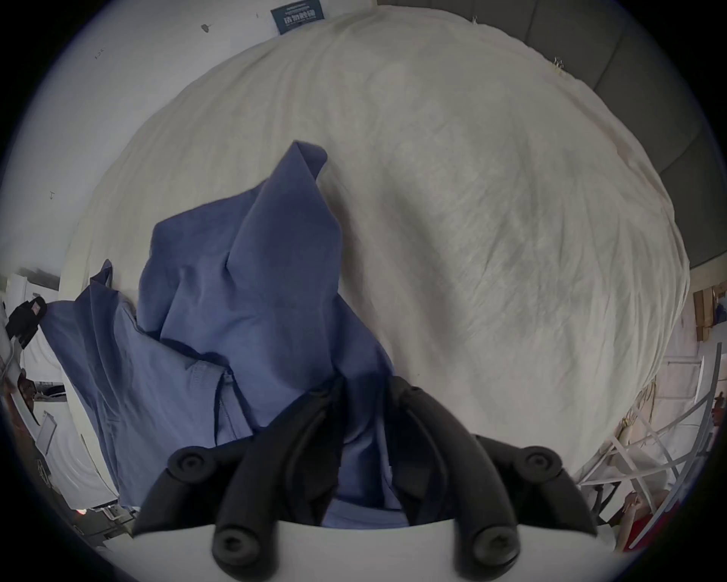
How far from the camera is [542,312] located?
102mm

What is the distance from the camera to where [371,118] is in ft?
0.443

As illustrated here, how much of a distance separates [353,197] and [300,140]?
7.6 cm

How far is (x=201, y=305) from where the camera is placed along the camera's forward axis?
121 mm

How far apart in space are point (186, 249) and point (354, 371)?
16.0 centimetres

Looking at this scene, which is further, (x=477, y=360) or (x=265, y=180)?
(x=265, y=180)

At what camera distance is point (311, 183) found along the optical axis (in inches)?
4.31

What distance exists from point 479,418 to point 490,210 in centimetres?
12.5

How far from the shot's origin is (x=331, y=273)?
11.2 cm

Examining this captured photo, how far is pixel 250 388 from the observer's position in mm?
110

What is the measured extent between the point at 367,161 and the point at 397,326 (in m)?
0.107

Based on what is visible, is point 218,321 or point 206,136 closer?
point 218,321

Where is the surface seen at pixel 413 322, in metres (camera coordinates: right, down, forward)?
(0.026, 0.016, 0.110)

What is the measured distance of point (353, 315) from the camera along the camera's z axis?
11.1 centimetres

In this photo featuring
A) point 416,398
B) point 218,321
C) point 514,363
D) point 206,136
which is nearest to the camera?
point 416,398

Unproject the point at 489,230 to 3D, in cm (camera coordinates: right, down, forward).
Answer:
(7.6, -3.7, 11.3)

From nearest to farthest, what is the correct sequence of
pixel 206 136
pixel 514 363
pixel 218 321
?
pixel 514 363, pixel 218 321, pixel 206 136

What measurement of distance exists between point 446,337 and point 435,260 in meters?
0.043

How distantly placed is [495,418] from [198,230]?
0.244 metres

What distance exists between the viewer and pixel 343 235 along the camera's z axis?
0.122 metres

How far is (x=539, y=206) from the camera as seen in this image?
4.37 inches

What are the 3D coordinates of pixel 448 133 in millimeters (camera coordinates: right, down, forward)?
(64, -120, 127)

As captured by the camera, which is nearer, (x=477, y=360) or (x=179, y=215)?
(x=477, y=360)
